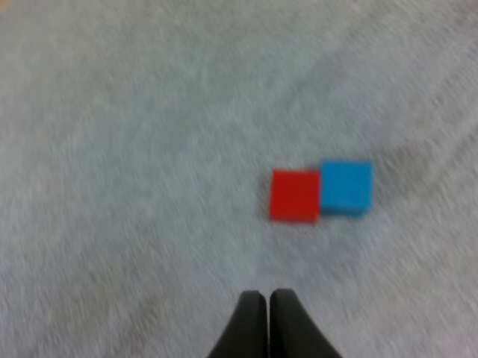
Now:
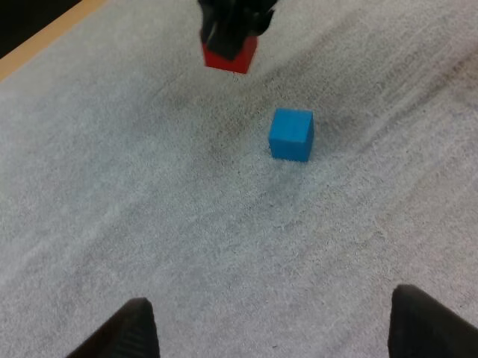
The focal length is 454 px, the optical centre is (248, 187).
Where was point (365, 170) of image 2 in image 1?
[436, 222]
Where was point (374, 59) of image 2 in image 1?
[421, 59]
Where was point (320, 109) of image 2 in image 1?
[364, 138]
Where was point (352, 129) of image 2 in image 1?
[411, 165]
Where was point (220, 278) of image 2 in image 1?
out of view
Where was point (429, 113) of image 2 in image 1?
out of view
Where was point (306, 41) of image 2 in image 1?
[328, 36]
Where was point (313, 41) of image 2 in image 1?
[337, 35]
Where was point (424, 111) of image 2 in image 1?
out of view
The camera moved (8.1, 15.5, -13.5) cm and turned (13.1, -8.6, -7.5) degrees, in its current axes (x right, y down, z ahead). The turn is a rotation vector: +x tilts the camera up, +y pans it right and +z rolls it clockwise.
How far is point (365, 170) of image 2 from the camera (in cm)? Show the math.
Match in image 1: (436, 222)
Lens distortion: small
With the camera's turn undone = (436, 222) rotated by (-13.1, 8.6, 7.5) degrees = (521, 371)
Parallax in y = 371 - 170 = 201 px
Pixels from centre = 371 - 187 = 184 px
Depth = (focal length × move down - pixels from centre × move ahead) / parallax = (454 × 15.5 - 184 × (-13.5)) / 201 = (7037 - (-2484)) / 201 = 9521 / 201 = 47.4 cm
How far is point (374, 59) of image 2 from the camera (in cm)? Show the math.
Match in image 1: (421, 59)
Lens distortion: small
With the camera's turn undone = (421, 59) rotated by (-13.1, 8.6, 7.5) degrees = (507, 190)
Parallax in x = 507 - 374 = 133 px
Pixels from centre = 507 - 248 = 259 px
Depth = (focal length × move right - pixels from centre × move ahead) / parallax = (454 × 8.1 - 259 × (-13.5)) / 133 = (3677.4 - (-3496.5)) / 133 = 7173.9 / 133 = 53.9 cm
